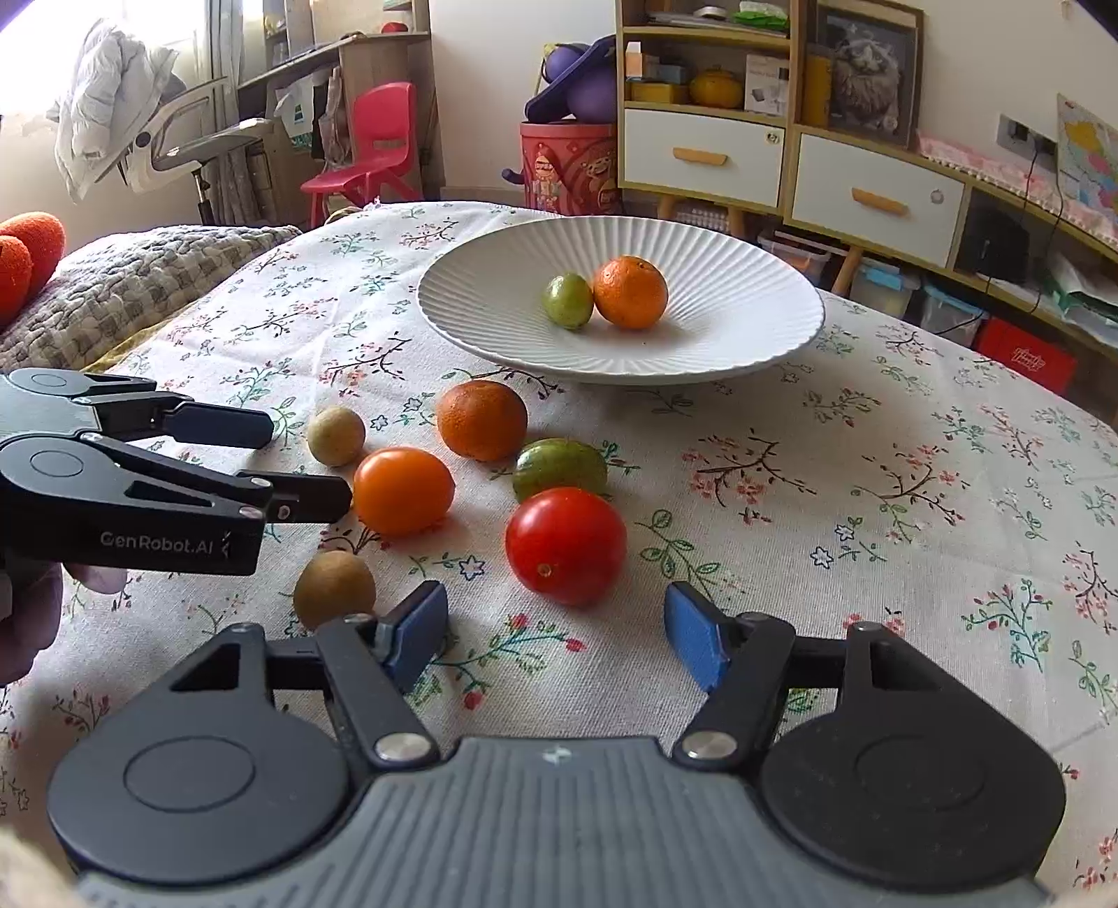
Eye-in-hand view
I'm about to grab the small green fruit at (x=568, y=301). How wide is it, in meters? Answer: 0.027 meters
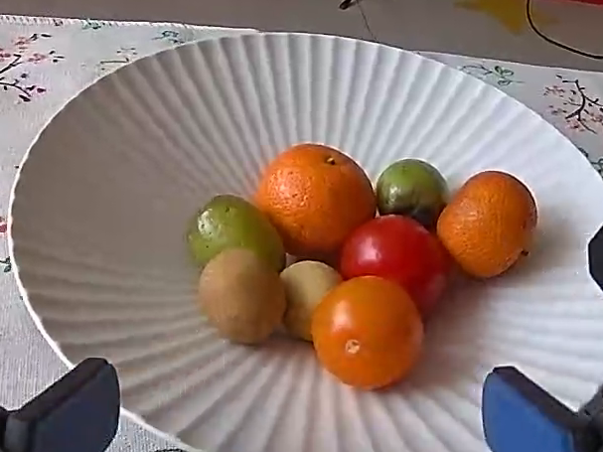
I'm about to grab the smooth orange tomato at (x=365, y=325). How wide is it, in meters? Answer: 0.032 meters
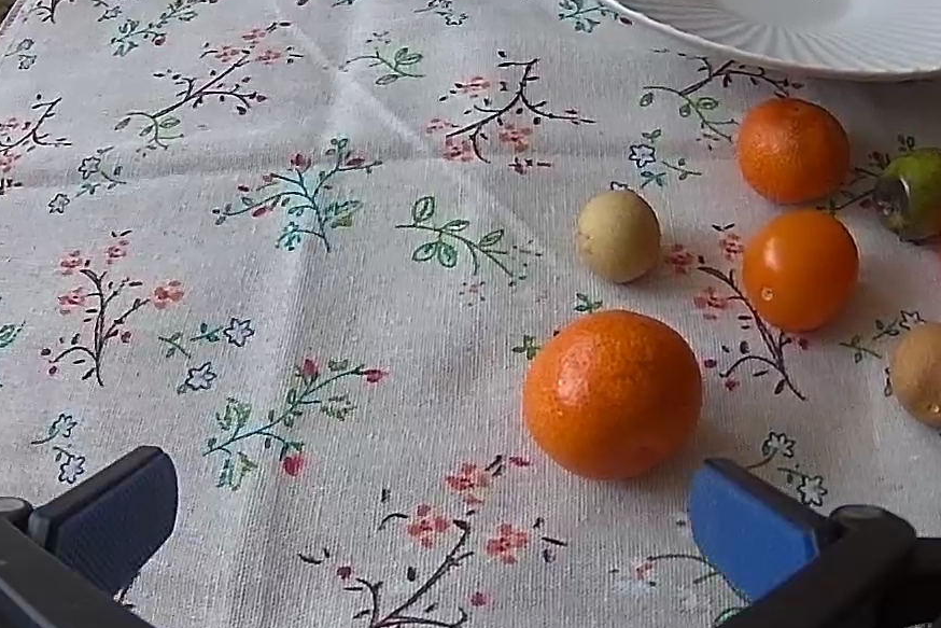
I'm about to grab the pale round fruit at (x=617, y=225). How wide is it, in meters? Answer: 0.025 meters
